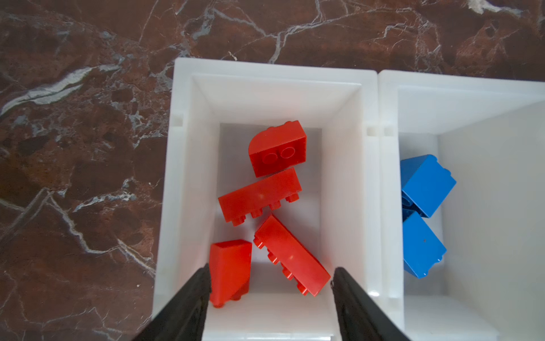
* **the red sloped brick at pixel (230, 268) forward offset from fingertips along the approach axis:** 4 centimetres
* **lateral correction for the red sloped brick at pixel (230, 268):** Left
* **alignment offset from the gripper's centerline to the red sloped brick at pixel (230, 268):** 3 centimetres left, 4 centimetres down
